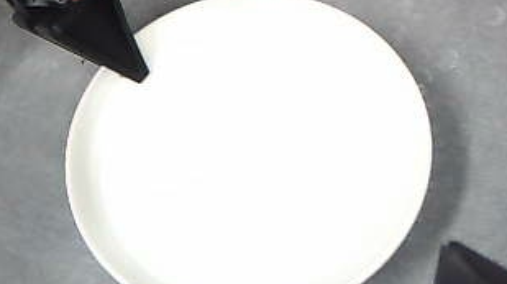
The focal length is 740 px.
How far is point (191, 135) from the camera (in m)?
0.462
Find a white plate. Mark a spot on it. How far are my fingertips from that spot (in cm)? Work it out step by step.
Where the fingertips would meet: pixel (169, 267), depth ≈ 12.3 cm
White plate: pixel (243, 183), depth ≈ 44.0 cm
Forward = object depth − fingertip depth = 44.0 − 12.3 = 31.7 cm
Right of the fingertips ≈ 4.6 cm
Down from the fingertips ≈ 2.6 cm
Straight-line distance = √(forward² + right² + down²) = √(31.7² + 4.6² + 2.6²) = 32.1 cm
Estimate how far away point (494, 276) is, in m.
0.106
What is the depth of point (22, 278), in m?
0.449
